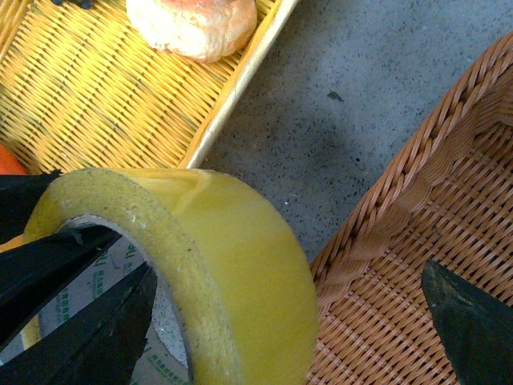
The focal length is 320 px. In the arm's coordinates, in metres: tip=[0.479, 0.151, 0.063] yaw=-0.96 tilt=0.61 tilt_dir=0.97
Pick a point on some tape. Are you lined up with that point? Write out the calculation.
Tape: at (233, 249)
Spot straight below the gripper: (281, 268)
Offset right in the image: about -0.011 m
Offset up in the image: about 0.007 m
Image right, in the arm's axes = (cos(yaw), sin(yaw)) = (cos(-0.96), sin(-0.96)) = (0.574, -0.819)
Image up, in the arm's axes = (-sin(yaw), cos(yaw)) = (0.819, 0.574)
Move = offset right * image right + offset up * image up = -0.011 * (0.574, -0.819) + 0.007 * (0.819, 0.574) = (-0.001, 0.013) m
Goal = tip + move = (0.479, 0.151) + (-0.001, 0.013) = (0.478, 0.164) m
Distance to move = sqrt((-0.001)^2 + 0.013^2) = 0.013 m
Lined up (within 0.02 m)? 0.013 < 0.02, so yes
